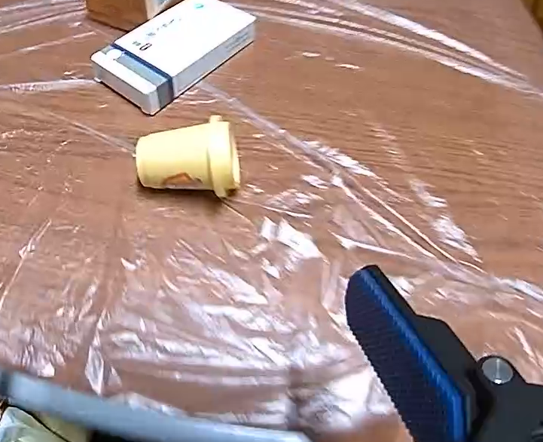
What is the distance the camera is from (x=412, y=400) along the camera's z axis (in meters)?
0.087

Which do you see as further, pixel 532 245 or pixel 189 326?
pixel 532 245

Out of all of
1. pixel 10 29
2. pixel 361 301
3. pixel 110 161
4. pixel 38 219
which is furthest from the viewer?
pixel 10 29

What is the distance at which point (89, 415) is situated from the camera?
0.469 feet

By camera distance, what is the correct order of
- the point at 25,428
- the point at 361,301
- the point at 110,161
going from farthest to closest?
the point at 25,428
the point at 110,161
the point at 361,301

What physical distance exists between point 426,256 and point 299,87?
122mm

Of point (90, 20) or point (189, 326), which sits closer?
point (189, 326)

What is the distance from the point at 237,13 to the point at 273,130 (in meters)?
0.088

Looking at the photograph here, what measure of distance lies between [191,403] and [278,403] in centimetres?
3.3

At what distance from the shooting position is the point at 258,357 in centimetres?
18.0

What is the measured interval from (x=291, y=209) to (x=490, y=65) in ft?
0.654

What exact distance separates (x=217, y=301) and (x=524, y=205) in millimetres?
174

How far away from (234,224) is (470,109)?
6.66 inches

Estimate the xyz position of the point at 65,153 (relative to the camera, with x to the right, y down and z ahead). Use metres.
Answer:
(-0.106, -0.034, 0.222)

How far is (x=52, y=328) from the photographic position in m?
0.175

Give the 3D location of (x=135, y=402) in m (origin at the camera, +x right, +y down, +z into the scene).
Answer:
(-0.048, 0.071, 0.164)

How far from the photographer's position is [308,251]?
0.680 ft

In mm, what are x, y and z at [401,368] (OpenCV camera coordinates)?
(28, 31, 92)

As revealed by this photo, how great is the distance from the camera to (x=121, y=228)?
0.668ft

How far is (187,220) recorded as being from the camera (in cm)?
21.0

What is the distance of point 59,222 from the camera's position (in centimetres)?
20.1

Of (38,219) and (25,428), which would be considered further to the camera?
(25,428)

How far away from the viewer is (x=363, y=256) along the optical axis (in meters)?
0.208
